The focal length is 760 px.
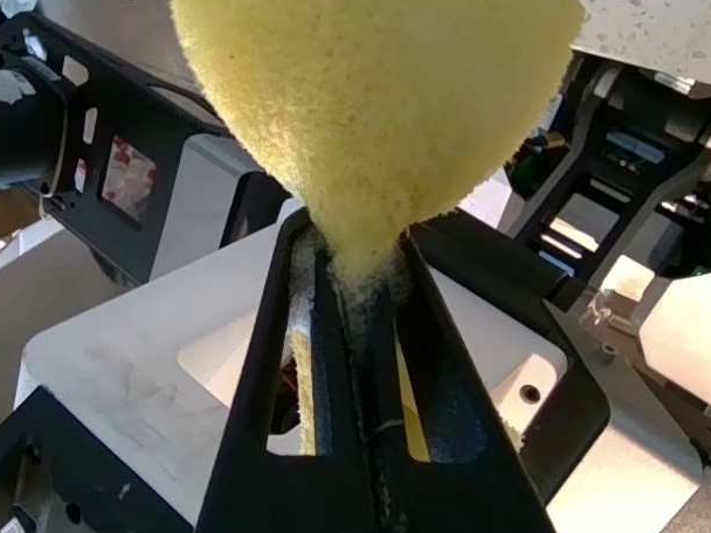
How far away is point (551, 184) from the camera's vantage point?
3.181 feet

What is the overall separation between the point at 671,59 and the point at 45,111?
1.440ft

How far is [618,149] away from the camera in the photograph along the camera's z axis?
39.27 inches

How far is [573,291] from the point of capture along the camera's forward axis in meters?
0.54

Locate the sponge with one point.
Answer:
[374,62]

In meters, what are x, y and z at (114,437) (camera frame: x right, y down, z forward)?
(-0.089, 0.063, 0.269)

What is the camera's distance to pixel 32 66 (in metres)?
0.56

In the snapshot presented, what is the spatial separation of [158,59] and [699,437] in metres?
1.73

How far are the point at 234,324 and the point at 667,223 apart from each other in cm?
93.9

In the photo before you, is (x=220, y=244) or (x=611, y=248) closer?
(x=220, y=244)

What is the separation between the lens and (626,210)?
962mm

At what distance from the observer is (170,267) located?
548 mm

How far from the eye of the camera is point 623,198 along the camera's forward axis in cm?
98.3

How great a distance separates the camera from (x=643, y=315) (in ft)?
3.65

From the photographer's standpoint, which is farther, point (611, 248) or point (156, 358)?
point (611, 248)

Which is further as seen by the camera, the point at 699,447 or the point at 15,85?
the point at 15,85

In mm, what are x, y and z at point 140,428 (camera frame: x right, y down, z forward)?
(-81, 61, 277)
